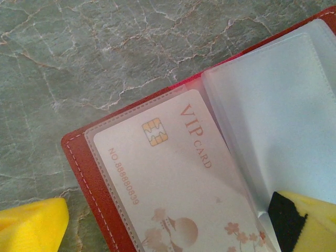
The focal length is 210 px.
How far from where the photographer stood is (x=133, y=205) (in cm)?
9.7

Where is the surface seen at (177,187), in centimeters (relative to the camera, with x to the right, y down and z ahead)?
(0.6, 2.9, 9.9)

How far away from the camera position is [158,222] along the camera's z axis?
0.096 metres

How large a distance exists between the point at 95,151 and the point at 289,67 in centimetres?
10.5

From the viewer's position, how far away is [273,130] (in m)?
0.097

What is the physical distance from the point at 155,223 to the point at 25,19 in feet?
0.425

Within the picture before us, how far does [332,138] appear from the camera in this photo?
3.73 inches

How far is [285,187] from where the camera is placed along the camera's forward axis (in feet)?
0.311

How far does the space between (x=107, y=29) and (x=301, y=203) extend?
123 mm

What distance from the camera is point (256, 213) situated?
0.096 metres

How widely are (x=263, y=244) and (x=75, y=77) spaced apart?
124 mm

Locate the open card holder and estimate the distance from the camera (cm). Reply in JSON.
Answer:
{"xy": [99, 194], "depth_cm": 9.9}

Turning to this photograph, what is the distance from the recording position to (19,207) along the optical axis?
8.1 centimetres

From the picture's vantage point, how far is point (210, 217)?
9.9cm

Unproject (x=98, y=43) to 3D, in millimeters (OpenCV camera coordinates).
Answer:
(-36, -45, 112)

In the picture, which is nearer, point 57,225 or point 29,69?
point 57,225
